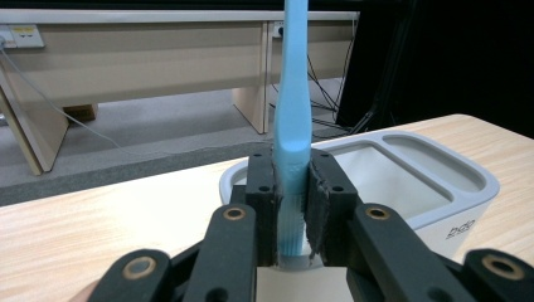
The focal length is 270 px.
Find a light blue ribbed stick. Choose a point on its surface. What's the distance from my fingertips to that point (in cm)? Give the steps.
Where the fingertips would meet: pixel (292, 166), depth ≈ 11.2 cm
Light blue ribbed stick: pixel (294, 110), depth ≈ 8.7 cm
Ahead = object depth − fingertip depth = 8.7 − 11.2 = -2.5 cm
Right of the fingertips ≈ -0.2 cm
Down from the fingertips ≈ -1.9 cm
Total distance = √(ahead² + right² + down²) = √((-2.5)² + (-0.2)² + (-1.9)²) = 3.1 cm
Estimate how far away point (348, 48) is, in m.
1.647
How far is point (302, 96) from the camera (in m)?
0.086
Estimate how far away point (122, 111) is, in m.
1.957
